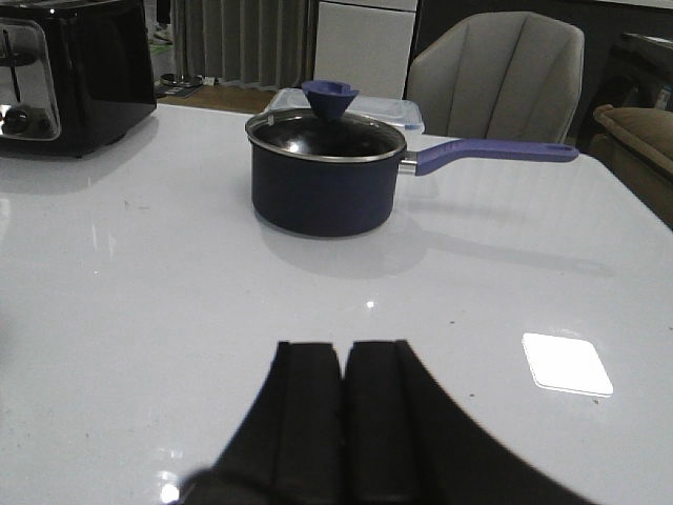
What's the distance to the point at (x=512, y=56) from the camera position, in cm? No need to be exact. Estimated at 151 cm.
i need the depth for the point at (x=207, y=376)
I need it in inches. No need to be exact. The depth is 14 in.
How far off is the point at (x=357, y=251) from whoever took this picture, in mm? 521 mm or so.
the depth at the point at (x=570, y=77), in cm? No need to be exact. Estimated at 135 cm.
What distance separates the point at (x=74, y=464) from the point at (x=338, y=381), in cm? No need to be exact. Close to 26 cm.
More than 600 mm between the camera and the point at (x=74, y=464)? No
